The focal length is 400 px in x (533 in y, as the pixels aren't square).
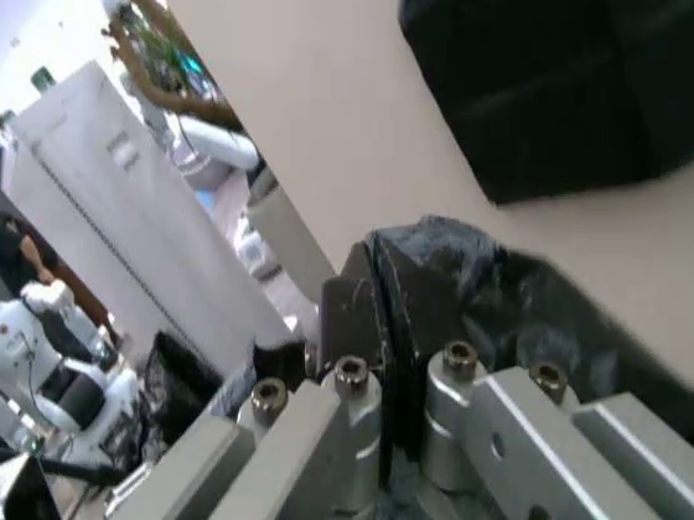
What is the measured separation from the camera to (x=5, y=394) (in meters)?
2.032

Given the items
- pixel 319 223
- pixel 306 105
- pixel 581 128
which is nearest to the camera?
pixel 581 128

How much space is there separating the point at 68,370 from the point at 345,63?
2.355 metres

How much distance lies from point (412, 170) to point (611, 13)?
0.322 m

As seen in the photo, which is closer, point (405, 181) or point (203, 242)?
point (405, 181)

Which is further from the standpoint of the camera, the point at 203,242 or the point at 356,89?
the point at 203,242

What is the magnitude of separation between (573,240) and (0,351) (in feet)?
8.628

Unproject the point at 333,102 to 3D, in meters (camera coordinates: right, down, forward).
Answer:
(-0.023, -0.195, 0.656)

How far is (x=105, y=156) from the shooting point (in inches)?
44.54

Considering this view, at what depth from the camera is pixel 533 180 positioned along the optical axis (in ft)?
1.660

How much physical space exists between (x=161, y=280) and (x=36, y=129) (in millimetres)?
447

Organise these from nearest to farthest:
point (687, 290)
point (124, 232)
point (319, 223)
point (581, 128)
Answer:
point (581, 128) → point (687, 290) → point (319, 223) → point (124, 232)

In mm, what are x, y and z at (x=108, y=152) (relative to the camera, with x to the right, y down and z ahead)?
(-707, -238, 1137)

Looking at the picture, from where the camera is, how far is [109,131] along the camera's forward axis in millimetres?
1144

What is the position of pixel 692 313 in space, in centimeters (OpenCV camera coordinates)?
(47.2, 5.5, 56.4)

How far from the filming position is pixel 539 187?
1.665ft

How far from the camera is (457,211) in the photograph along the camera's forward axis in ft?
2.159

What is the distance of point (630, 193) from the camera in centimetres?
51.4

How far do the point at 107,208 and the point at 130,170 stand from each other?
115 millimetres

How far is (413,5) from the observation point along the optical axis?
1.614 feet

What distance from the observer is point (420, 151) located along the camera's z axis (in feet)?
2.072

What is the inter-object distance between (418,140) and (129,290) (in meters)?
1.037
